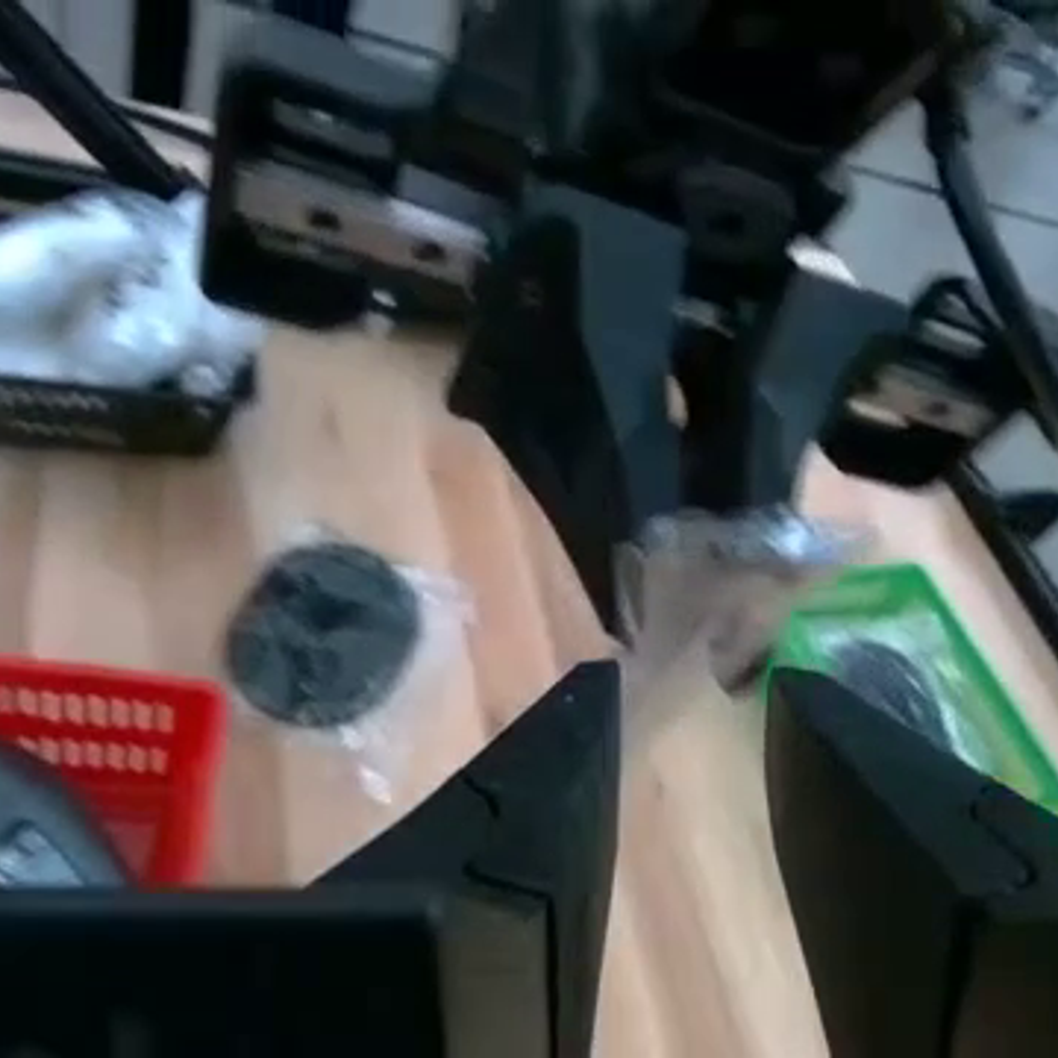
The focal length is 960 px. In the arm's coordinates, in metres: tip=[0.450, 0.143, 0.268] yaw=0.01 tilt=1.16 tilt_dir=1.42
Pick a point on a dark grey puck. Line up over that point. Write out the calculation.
Dark grey puck: pixel (324, 627)
Spot straight below the gripper: below the image
Gap right in the image ≈ -0.038 m
Gap up in the image ≈ 0.197 m
Image right, in the arm's axes = (cos(yaw), sin(yaw)) = (cos(0.01), sin(0.01)) = (1.000, 0.010)
Image up, in the arm's axes = (-sin(yaw), cos(yaw)) = (-0.010, 1.000)
Move = gap right × image right + gap up × image up = -0.038 × (1.000, 0.010) + 0.197 × (-0.010, 1.000) = (-0.040, 0.197) m
Goal = tip + move = (0.450, 0.143) + (-0.040, 0.197) = (0.410, 0.340) m
Distance to move = √((-0.040)² + 0.197²) = 0.201 m
Lined up before the move (within 0.02 m)? 0.201 ≥ 0.02, so no
